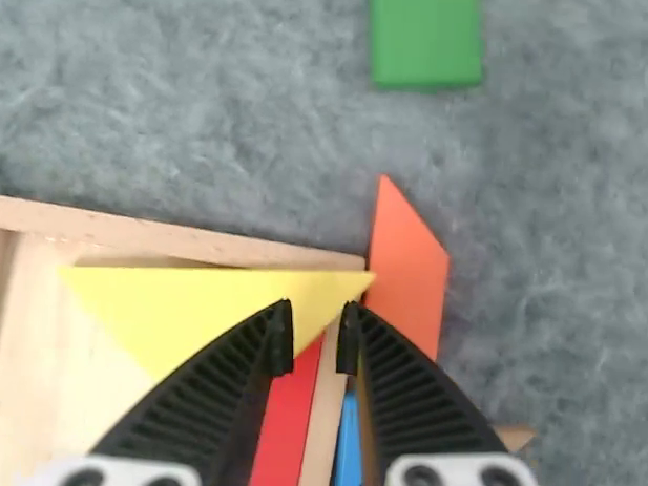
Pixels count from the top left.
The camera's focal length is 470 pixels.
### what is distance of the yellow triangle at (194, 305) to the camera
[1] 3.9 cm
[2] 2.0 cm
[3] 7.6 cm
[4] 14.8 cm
4

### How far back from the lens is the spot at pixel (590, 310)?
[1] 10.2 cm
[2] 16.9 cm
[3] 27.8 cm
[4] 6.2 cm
2

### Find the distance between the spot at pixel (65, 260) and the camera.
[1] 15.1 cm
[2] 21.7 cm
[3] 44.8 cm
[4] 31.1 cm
1

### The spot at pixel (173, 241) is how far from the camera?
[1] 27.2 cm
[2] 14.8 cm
2

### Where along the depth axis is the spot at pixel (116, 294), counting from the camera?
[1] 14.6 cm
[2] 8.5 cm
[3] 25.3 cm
1

